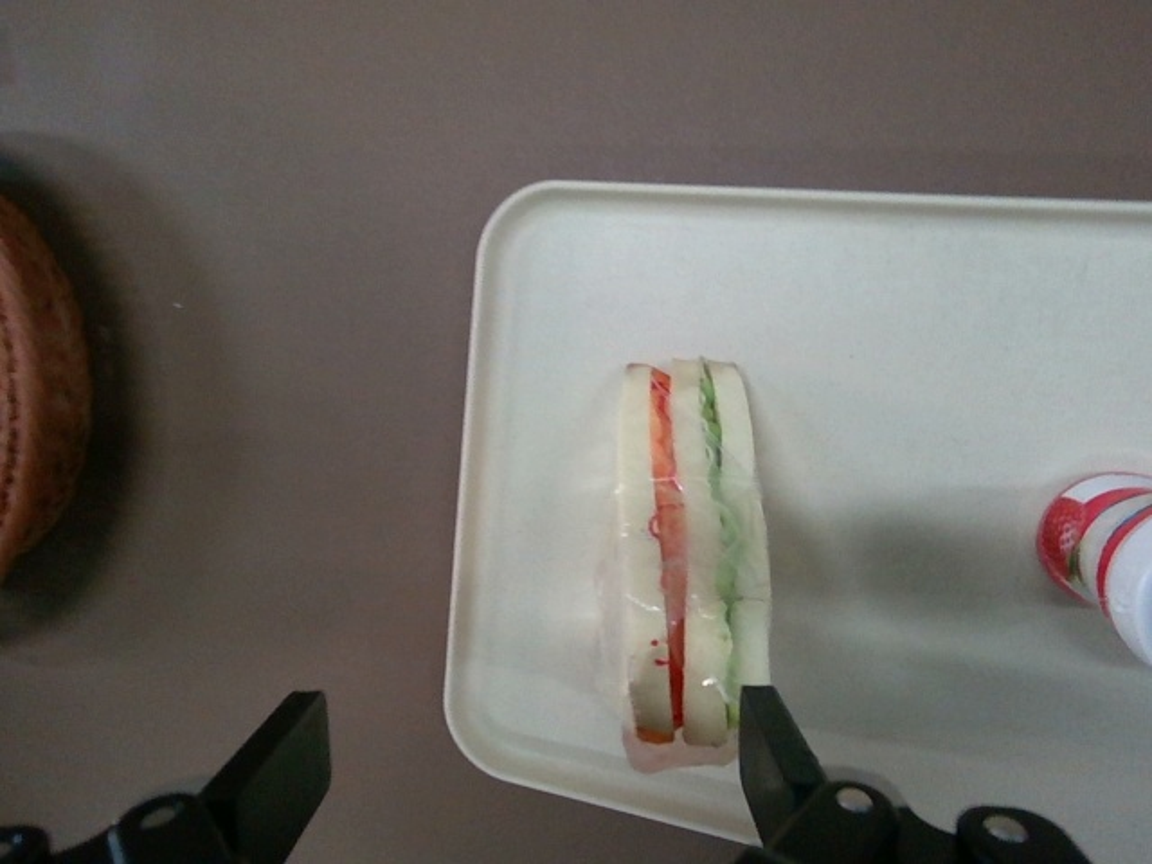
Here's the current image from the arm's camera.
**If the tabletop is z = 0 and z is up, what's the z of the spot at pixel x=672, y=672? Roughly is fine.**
Measured up from the tabletop, the spot at pixel x=672, y=672 is at 102 millimeters.

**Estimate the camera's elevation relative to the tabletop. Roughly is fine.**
The lens's height over the tabletop is 293 millimeters.

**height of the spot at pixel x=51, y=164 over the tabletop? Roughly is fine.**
Relative to the tabletop, the height of the spot at pixel x=51, y=164 is 0 millimeters.

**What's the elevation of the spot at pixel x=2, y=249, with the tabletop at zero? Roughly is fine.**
Relative to the tabletop, the height of the spot at pixel x=2, y=249 is 57 millimeters.

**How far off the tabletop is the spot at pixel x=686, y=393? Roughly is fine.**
Measured up from the tabletop, the spot at pixel x=686, y=393 is at 44 millimeters.

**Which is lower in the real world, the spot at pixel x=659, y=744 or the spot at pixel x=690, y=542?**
Of the spot at pixel x=659, y=744 and the spot at pixel x=690, y=542, the spot at pixel x=690, y=542 is lower.

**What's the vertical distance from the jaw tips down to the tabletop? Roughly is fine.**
The fingertips are 144 millimeters off the tabletop.

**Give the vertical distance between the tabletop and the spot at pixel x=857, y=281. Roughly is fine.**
Relative to the tabletop, the height of the spot at pixel x=857, y=281 is 0 millimeters.

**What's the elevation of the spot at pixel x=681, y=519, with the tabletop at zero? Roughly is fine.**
The spot at pixel x=681, y=519 is 79 millimeters above the tabletop.

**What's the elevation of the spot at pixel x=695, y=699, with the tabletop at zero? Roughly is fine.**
Relative to the tabletop, the height of the spot at pixel x=695, y=699 is 104 millimeters.

